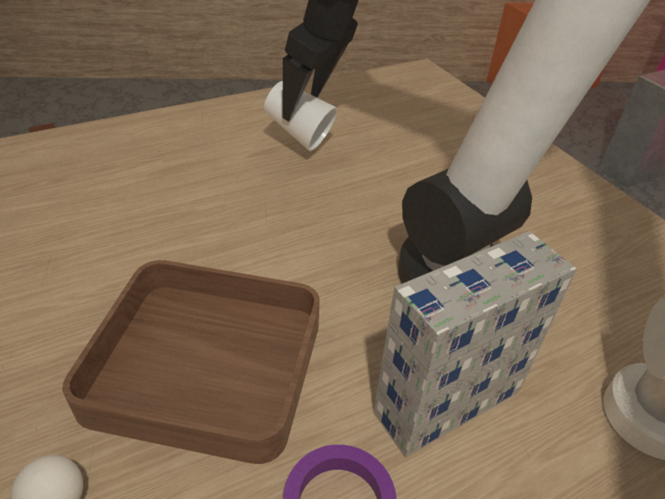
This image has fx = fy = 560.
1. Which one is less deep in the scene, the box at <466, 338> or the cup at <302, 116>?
box
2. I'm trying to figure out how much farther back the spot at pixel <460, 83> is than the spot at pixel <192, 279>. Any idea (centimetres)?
51.5
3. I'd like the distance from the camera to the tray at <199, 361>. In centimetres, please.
64.1
